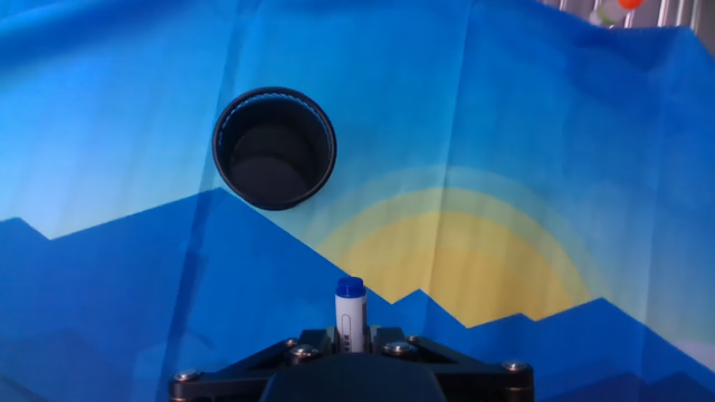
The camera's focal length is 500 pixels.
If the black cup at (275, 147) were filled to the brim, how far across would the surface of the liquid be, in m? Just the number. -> 0.081
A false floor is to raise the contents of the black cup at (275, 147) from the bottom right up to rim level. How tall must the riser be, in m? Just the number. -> 0.091
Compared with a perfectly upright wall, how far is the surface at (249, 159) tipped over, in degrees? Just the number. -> 89
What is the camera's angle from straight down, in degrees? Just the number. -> 11
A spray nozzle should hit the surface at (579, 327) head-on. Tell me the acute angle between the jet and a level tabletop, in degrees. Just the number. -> 90
